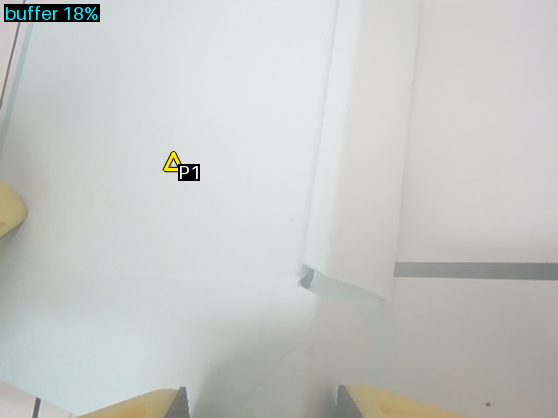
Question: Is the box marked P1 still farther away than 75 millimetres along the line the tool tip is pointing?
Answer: no

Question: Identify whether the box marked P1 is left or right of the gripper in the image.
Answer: left

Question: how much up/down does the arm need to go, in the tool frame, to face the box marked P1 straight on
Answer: up by 39 millimetres

